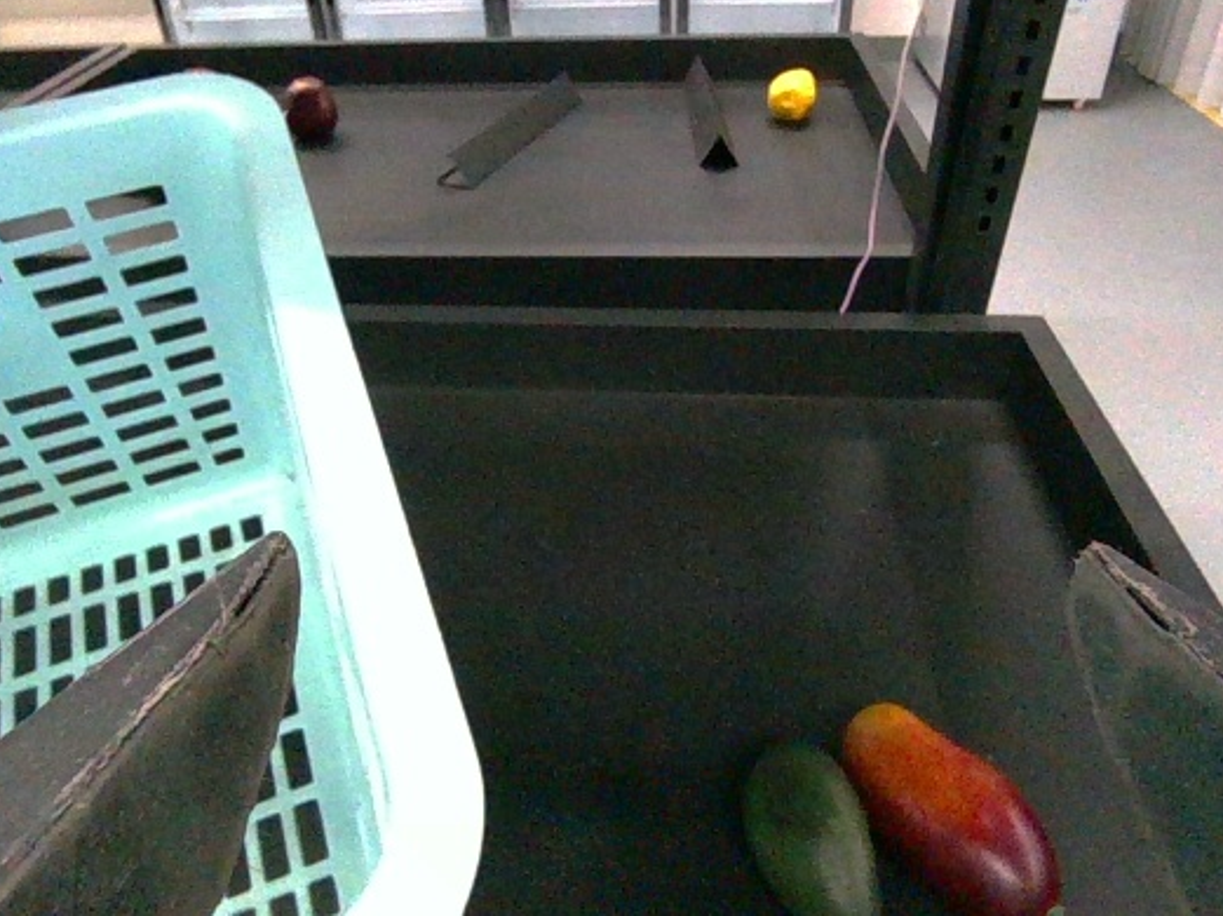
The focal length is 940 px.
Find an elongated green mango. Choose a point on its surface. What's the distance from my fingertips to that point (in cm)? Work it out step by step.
Where the fingertips would meet: at (678, 573), depth: about 10.0 cm
Elongated green mango: at (813, 842), depth: about 44.1 cm
Forward = object depth - fingertip depth = 44.1 - 10.0 = 34.1 cm
Right of the fingertips: about 9.1 cm
Down from the fingertips: about 20.5 cm
Total distance = sqrt(forward^2 + right^2 + down^2) = sqrt(34.1^2 + 9.1^2 + 20.5^2) = 40.8 cm
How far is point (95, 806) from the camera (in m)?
0.066
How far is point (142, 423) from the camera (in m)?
0.382
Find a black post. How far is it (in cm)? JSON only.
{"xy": [1005, 48], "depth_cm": 68.0}
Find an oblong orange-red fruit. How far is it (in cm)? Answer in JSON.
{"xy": [949, 816], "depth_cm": 45.0}
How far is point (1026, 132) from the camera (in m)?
0.723
